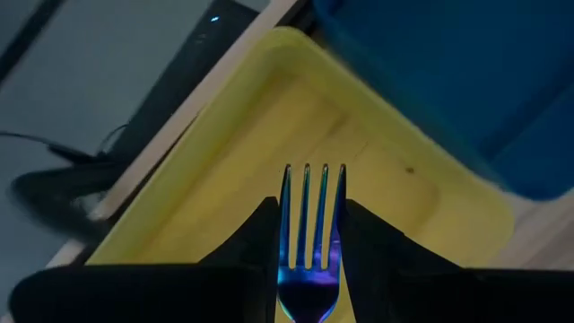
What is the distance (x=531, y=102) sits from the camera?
0.715 feet

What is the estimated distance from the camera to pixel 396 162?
22.9cm

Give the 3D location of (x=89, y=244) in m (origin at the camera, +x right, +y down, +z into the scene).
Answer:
(-0.145, 0.058, 0.209)

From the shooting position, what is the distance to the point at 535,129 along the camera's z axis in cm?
21.7

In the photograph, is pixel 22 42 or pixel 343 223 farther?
pixel 22 42

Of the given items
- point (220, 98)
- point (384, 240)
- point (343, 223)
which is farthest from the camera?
point (220, 98)

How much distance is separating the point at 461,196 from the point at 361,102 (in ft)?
0.361

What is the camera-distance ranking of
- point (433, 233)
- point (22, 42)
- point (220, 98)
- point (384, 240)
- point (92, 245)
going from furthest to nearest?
point (22, 42), point (433, 233), point (92, 245), point (220, 98), point (384, 240)

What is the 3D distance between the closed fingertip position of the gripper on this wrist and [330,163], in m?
0.127

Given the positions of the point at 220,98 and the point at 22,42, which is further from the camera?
the point at 22,42

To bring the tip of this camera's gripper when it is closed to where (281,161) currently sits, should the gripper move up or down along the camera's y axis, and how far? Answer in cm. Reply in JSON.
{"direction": "up", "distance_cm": 2.2}

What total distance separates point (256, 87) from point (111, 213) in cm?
16.1

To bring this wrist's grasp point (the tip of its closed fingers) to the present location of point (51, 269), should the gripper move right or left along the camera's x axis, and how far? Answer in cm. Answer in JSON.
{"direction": "left", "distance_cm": 3.9}

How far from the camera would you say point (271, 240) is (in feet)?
0.232

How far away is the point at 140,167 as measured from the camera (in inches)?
9.38

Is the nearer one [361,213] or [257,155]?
[361,213]

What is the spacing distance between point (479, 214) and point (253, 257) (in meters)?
0.229

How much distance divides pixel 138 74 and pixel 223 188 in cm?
106.8

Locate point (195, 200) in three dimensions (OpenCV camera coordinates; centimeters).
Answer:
(-7.8, 3.0, 24.3)

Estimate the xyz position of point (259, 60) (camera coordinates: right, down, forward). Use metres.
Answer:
(-0.019, -0.067, 0.187)

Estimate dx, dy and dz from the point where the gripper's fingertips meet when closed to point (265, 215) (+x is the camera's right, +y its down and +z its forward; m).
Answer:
(-0.017, -0.004, -0.023)

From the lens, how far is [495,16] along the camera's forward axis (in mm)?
214

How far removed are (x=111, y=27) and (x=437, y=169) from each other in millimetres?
1288

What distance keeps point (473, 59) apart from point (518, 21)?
41 mm

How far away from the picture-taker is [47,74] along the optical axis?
3.693 ft

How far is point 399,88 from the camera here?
0.223 m

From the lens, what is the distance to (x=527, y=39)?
0.214 m
